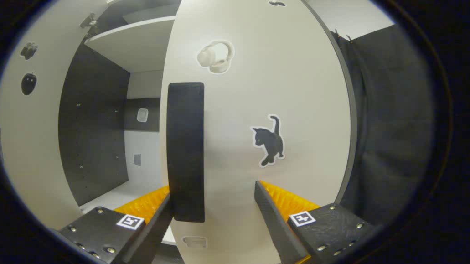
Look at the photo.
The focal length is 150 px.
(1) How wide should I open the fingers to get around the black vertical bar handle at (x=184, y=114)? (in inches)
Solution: 1.2
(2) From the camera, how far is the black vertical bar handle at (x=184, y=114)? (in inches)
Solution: 4.5
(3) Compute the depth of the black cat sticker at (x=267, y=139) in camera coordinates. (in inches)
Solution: 5.7
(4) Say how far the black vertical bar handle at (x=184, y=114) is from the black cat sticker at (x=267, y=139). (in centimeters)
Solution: 8.9
